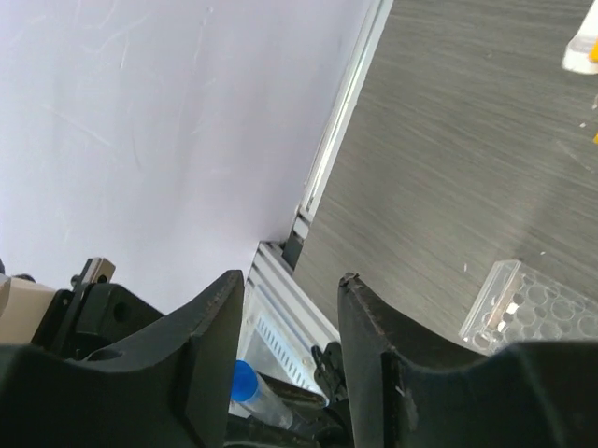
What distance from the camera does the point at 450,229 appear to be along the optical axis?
392 mm

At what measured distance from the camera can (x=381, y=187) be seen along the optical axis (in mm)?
462

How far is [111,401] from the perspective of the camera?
0.158ft

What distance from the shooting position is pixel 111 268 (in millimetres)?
186

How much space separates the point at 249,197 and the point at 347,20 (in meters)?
0.27

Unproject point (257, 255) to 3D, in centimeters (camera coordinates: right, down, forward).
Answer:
(-6.9, 5.2, 66.9)

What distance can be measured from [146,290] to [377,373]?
573 millimetres

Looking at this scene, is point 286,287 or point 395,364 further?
point 286,287

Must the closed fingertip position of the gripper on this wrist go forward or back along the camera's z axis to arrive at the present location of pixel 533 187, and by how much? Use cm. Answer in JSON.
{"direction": "forward", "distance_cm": 18.4}

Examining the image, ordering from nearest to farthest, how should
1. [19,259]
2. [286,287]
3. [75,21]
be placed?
[75,21], [19,259], [286,287]

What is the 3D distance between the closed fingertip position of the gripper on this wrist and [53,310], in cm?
9.8

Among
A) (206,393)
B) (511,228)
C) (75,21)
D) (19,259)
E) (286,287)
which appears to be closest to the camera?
(206,393)

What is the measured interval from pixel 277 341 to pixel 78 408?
1.987ft

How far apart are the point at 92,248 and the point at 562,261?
507mm

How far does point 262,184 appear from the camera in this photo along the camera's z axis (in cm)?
59.8

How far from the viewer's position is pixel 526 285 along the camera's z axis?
1.092 feet

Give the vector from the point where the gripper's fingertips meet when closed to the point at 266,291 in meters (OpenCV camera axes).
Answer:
(-0.048, 0.089, 0.501)

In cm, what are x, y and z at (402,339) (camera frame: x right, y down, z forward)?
(2.1, 2.3, 8.1)

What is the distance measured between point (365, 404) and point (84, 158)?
458mm

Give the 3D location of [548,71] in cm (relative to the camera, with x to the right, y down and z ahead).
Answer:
(20.0, -12.3, 32.4)

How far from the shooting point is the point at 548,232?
0.32 meters

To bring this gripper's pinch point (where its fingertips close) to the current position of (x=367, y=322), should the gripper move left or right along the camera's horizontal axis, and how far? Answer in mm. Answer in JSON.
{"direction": "right", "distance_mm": 20}

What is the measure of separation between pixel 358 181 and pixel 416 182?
84 millimetres

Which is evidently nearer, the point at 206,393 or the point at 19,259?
the point at 206,393

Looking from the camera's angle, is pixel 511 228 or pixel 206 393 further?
pixel 511 228

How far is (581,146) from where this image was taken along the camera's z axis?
306 mm

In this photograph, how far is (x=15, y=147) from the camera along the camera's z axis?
40.6 cm
